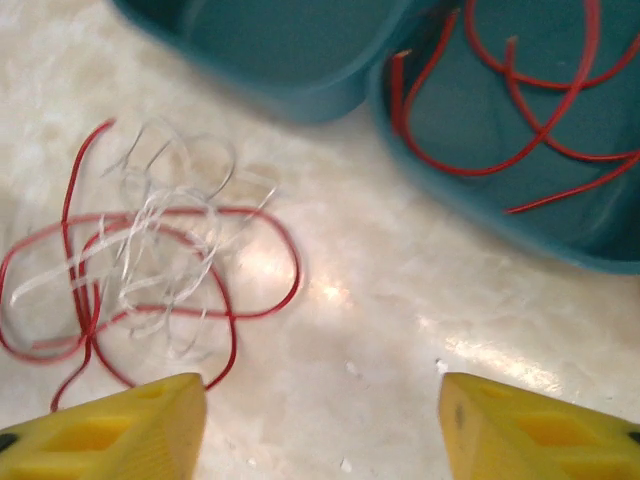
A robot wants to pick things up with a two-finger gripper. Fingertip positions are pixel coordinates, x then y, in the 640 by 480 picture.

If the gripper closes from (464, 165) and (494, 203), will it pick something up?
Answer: No

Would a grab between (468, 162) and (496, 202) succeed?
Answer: No

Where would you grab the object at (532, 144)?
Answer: [[488, 148], [518, 186]]

